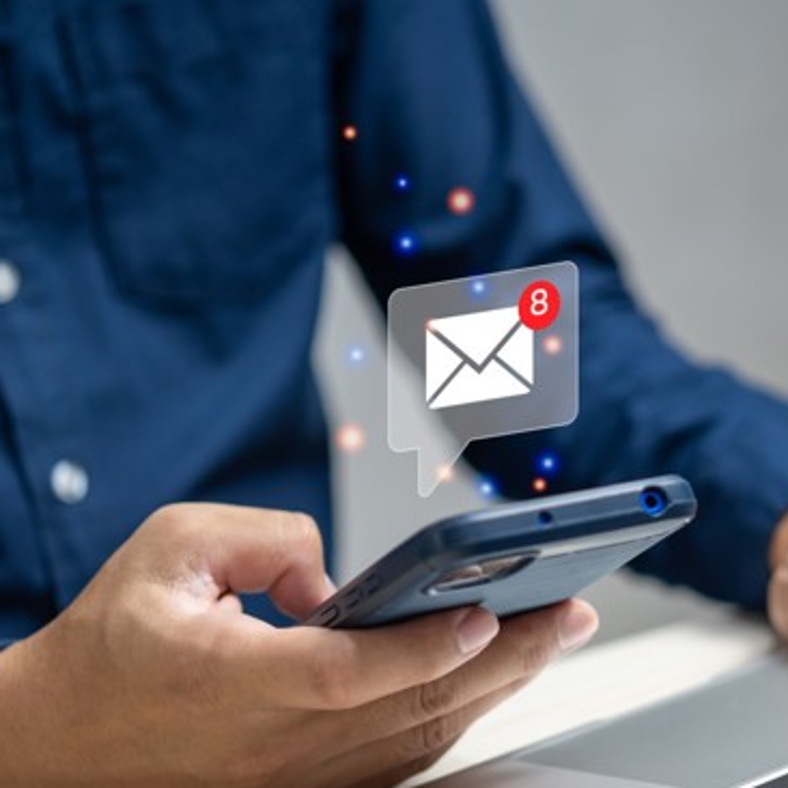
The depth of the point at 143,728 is 806 mm.
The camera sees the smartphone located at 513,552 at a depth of 697 mm.
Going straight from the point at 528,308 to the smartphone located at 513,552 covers 108 mm.
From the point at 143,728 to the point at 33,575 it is 240 mm.
